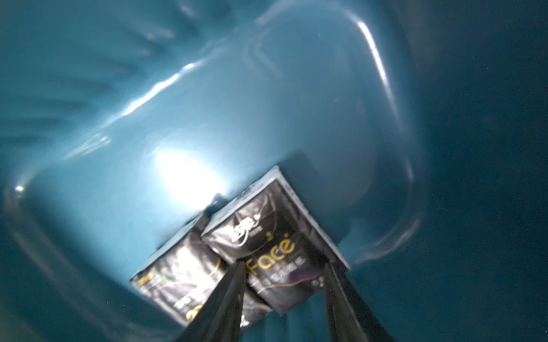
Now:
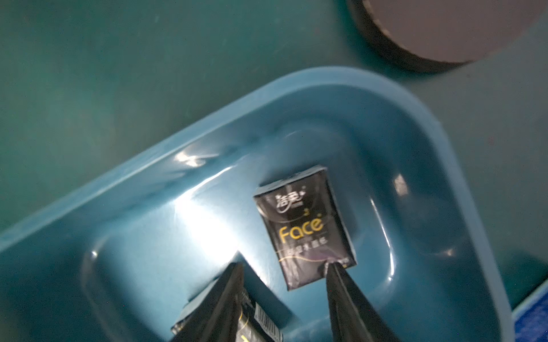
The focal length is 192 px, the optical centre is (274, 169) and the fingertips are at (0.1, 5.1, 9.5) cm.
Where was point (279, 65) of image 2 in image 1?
out of view
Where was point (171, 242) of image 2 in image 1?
[125, 180]
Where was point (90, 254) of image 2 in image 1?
[14, 191]
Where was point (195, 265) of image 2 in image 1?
[160, 209]
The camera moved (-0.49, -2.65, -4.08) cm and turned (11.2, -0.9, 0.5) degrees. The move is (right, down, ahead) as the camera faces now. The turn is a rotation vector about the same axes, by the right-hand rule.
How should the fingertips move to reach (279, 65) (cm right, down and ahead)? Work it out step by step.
In image 1: out of view, so can't triangulate
Estimated depth ≈ 13.7 cm
Right of the camera ≈ 0.3 cm
Down from the camera ≈ -6.9 cm
From the fingertips = (right, down, depth) - fingertips = (0.3, -6.9, 13.7) - (0.1, 5.1, 9.5) = (0.2, -12.0, 4.2) cm
Would the fingertips close on that exact spot? no
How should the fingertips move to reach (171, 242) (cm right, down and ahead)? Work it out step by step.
In image 1: (125, 180)
Lens distortion: small
Without the rotation = (125, 180) rotated by (-11.2, 0.9, -0.5) degrees = (125, 220)
Disparity in x = 125 - 171 = -46 px
Pixels from centre = 125 - 274 = -149 px
Depth = (focal length · move right - pixels from centre · move ahead) / disparity = (192 · (-0.49) - (-149) · (-4.08)) / (-46) = (-94.08 - 607.92) / (-46) = -702 / (-46) = 15.3 cm
Right of the camera ≈ -8.2 cm
Down from the camera ≈ 5.4 cm
From the fingertips = (right, down, depth) - fingertips = (-8.2, 5.4, 15.3) - (0.1, 5.1, 9.5) = (-8.3, 0.3, 5.8) cm
Would the fingertips close on that exact spot? no
